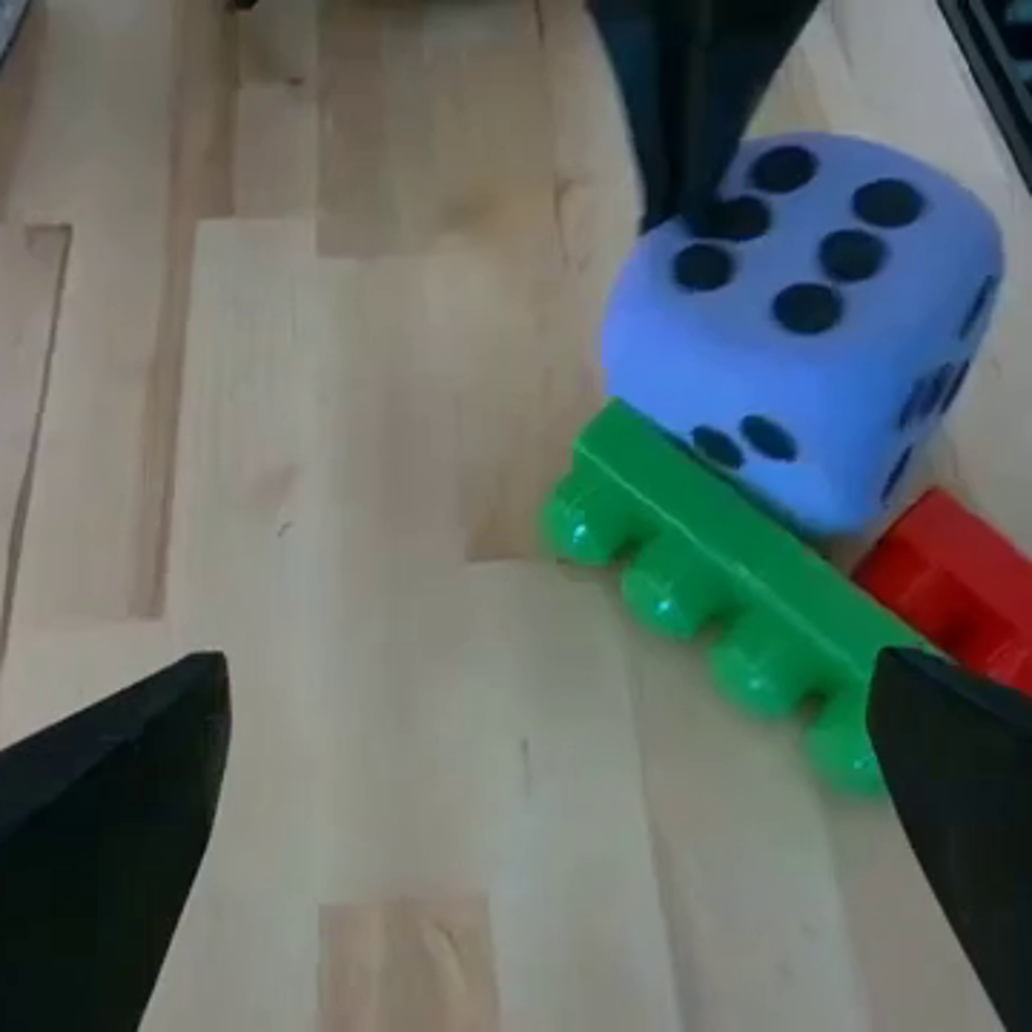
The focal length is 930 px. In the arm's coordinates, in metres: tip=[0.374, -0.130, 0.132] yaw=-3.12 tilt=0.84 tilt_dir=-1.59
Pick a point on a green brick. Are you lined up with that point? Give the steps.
Green brick: at (729, 594)
Spot straight below the gripper: (492, 865)
Offset right in the image ≈ 0.065 m
Offset up in the image ≈ 0.069 m
Image right, in the arm's axes = (cos(yaw), sin(yaw)) = (cos(-3.12), sin(-3.12)) = (-1.000, -0.022)
Image up, in the arm's axes = (-sin(yaw), cos(yaw)) = (0.022, -1.000)
Move = offset right × image right + offset up × image up = 0.065 × (-1.000, -0.022) + 0.069 × (0.022, -1.000) = (-0.063, -0.070) m
New position = tip + move = (0.374, -0.130) + (-0.063, -0.070) = (0.311, -0.200) m
Distance to move = √((-0.063)² + (-0.070)²) = 0.094 m
Lined up (within 0.02 m)? 0.094 ≥ 0.02, so no
